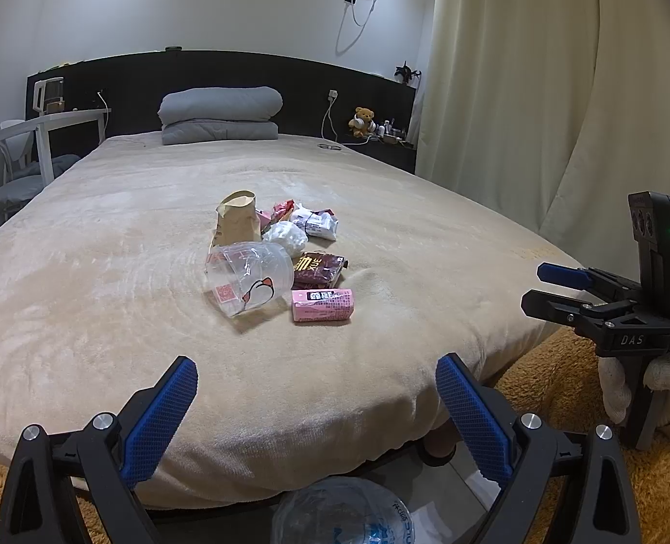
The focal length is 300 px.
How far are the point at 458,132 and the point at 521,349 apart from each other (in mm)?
1830

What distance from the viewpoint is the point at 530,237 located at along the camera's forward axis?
30.62 inches

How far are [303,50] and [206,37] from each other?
708mm

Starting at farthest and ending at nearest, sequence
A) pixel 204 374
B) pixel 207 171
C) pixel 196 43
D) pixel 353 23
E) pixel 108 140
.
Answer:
pixel 353 23 → pixel 196 43 → pixel 108 140 → pixel 207 171 → pixel 204 374

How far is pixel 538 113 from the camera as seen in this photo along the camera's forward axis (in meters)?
1.14

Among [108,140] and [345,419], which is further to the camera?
[108,140]

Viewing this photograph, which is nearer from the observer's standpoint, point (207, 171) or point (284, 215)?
point (284, 215)

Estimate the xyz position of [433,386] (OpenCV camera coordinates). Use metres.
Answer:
(0.106, 0.122, 0.293)

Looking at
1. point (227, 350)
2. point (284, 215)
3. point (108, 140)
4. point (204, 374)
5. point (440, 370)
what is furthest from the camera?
point (108, 140)

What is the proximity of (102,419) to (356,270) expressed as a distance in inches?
13.96

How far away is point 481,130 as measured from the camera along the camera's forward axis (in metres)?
1.55

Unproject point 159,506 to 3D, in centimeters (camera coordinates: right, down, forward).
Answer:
(-16.3, 22.4, 18.1)

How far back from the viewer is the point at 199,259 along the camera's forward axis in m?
0.36

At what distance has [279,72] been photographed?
5.597 ft

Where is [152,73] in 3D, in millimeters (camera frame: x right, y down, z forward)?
(-1130, -1271, 1326)

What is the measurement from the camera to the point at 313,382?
248 millimetres

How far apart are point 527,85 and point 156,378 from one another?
6.250 feet

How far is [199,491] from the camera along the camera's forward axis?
19.0 cm

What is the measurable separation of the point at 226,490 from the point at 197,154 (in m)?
1.09

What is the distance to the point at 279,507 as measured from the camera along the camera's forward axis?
1.218 ft

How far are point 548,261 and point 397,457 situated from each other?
24.15 inches

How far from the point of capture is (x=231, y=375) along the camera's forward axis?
23.3 centimetres

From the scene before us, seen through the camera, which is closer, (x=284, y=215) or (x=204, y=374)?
(x=204, y=374)
